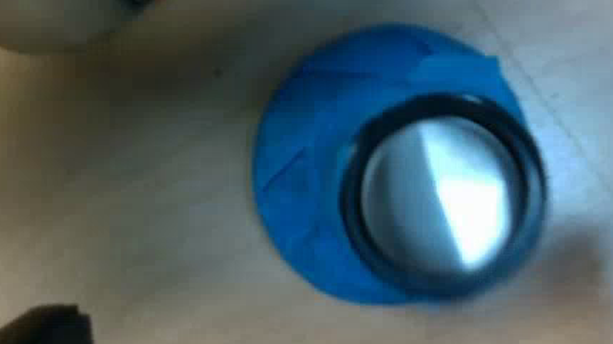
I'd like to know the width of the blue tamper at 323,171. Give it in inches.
It's about 2.0in across.

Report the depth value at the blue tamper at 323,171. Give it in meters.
0.148m from the camera.

